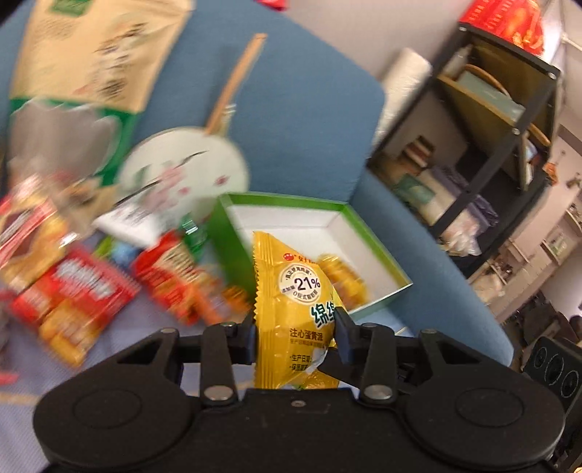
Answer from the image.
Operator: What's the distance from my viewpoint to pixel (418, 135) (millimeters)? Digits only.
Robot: 623
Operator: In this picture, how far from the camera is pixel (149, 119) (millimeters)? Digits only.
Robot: 265
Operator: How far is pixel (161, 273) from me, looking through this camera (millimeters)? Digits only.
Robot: 240
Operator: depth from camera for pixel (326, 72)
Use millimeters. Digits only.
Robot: 378
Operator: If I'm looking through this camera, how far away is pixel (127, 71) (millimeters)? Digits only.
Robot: 189
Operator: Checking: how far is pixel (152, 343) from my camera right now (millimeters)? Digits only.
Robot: 82
